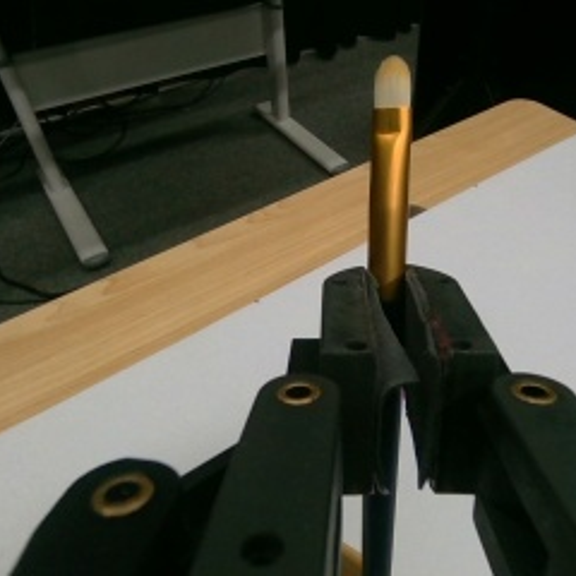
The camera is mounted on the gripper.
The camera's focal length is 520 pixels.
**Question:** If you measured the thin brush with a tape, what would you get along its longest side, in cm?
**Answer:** About 4.8 cm, I think.

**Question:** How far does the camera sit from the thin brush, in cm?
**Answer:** 10.1 cm, roughly.

